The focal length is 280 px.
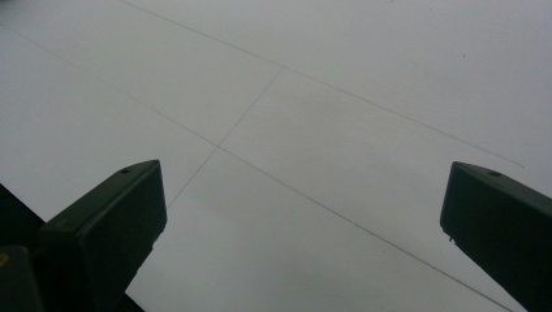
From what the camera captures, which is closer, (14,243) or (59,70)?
(14,243)

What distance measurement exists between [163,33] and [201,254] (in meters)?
0.221

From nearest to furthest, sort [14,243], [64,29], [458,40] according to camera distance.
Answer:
[14,243] < [458,40] < [64,29]

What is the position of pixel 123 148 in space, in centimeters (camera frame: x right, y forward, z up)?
(-11.9, 21.9, 0.5)

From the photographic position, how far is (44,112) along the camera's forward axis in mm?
243

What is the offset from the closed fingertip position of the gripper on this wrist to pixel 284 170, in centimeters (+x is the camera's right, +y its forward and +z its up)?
(-0.3, 8.8, -0.4)

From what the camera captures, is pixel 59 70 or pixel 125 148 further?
pixel 59 70

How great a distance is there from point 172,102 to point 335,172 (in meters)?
0.146

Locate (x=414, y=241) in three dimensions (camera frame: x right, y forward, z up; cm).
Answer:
(8.5, 17.2, -5.2)

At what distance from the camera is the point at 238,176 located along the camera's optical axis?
20.1 centimetres

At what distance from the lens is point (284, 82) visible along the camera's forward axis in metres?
0.239

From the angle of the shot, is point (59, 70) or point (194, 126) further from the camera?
point (59, 70)

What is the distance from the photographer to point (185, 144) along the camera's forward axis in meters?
0.217

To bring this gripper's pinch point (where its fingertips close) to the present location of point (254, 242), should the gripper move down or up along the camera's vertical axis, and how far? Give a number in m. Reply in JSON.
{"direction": "down", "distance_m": 0.049}

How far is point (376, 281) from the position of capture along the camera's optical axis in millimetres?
164

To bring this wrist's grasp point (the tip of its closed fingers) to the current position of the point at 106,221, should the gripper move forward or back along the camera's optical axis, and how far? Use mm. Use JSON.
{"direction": "back", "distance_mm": 47}

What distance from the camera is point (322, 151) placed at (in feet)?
0.676

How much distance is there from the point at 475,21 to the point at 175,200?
0.302 m

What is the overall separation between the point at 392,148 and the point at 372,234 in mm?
65

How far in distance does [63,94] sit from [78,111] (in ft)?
0.095

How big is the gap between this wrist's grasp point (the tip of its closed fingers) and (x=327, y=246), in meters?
0.083

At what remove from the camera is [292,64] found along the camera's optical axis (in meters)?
0.248

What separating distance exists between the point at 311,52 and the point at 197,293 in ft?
0.689

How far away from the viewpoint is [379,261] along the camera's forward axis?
0.169 meters

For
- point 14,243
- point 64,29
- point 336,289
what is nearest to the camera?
point 336,289

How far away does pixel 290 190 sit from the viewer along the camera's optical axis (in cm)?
19.3

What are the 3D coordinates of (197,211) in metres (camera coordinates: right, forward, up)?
(-0.053, 0.191, -0.038)
